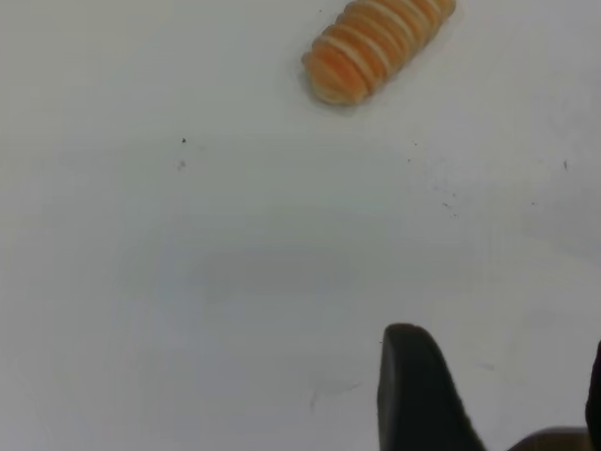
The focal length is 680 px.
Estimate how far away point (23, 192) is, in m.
0.497
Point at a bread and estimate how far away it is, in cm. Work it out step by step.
Pixel: (398, 12)
Edges: (351, 3), (407, 59)
Size in pixels = √((407 − 351)² + (59 − 3)²) = 79 px
Physical size ≈ 6.0 cm
Depth = focal length × physical size / size in pixels = 680 × 6.0 / 79 = 51.6 cm
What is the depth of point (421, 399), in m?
0.097
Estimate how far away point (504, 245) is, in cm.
46.2
